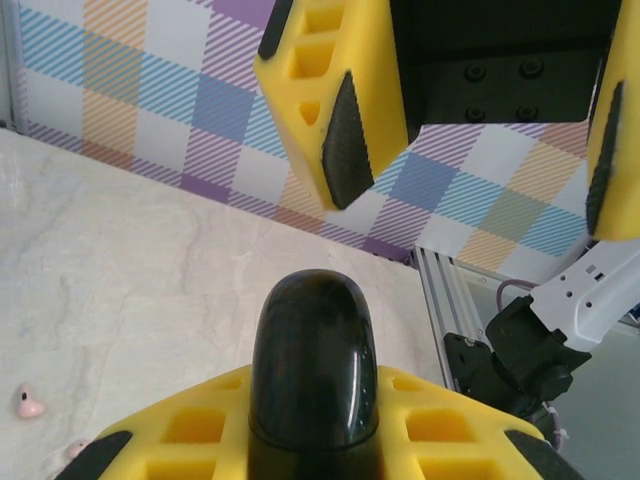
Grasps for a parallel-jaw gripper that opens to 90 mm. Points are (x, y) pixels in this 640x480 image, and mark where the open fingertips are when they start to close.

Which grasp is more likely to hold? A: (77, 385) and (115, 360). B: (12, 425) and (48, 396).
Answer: B

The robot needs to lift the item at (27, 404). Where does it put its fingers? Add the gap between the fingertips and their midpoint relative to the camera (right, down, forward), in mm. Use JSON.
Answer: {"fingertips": [[2, 426], [52, 393]], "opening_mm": 36, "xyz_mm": [-226, 133, 307]}

